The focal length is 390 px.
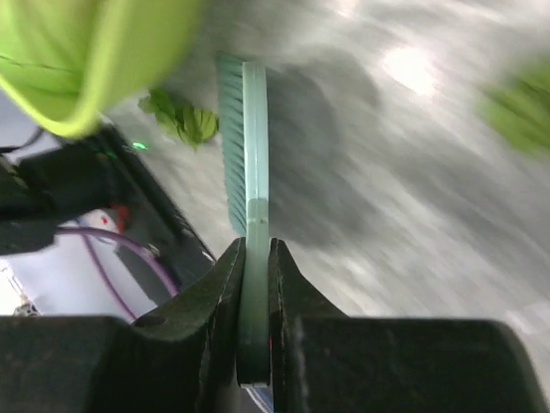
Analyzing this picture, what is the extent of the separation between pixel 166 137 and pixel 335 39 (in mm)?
158

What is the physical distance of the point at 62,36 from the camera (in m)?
0.203

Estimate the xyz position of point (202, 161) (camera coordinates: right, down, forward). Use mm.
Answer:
(-53, -33, 284)

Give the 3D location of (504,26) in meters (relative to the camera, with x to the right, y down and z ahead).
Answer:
(0.090, -0.071, 0.151)

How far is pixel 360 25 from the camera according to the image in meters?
0.183

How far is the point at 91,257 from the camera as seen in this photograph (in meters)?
0.439

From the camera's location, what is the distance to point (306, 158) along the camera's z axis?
9.06 inches

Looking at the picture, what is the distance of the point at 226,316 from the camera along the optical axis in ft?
0.247

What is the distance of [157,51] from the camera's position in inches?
8.30

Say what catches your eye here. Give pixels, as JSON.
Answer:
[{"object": "brush", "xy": [250, 141]}]

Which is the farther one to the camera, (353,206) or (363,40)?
(353,206)

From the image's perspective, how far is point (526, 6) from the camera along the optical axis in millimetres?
145

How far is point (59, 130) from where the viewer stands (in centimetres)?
22.4

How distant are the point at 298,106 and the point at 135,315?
1.089 feet

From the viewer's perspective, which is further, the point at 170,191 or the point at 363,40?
the point at 170,191

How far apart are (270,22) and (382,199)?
0.113 metres

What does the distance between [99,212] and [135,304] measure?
0.361 feet

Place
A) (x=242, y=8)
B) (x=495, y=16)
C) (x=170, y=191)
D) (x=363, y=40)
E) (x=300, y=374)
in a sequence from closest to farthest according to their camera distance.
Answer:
(x=300, y=374) → (x=495, y=16) → (x=363, y=40) → (x=242, y=8) → (x=170, y=191)
